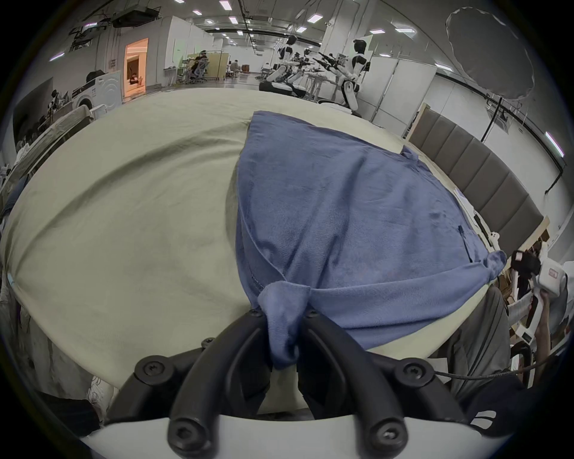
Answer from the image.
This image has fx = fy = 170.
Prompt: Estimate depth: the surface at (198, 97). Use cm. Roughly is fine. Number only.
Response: 46

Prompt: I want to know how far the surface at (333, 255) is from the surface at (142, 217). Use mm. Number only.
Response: 176

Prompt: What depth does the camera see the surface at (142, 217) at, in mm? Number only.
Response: 116

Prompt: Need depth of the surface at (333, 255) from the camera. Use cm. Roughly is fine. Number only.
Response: 14

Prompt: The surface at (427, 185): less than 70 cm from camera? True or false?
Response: true

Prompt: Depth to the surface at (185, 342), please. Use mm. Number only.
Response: 76

